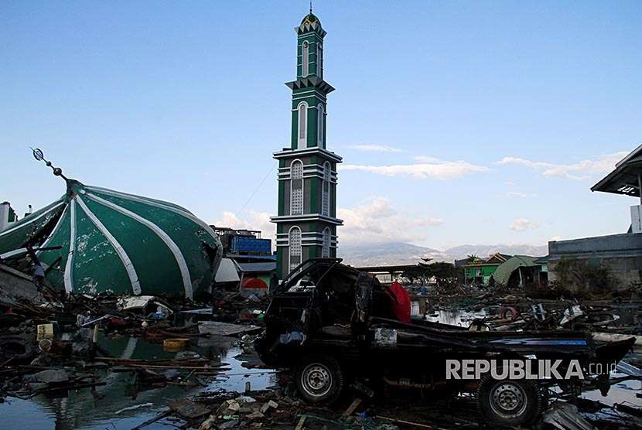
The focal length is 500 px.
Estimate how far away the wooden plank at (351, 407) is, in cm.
732.0
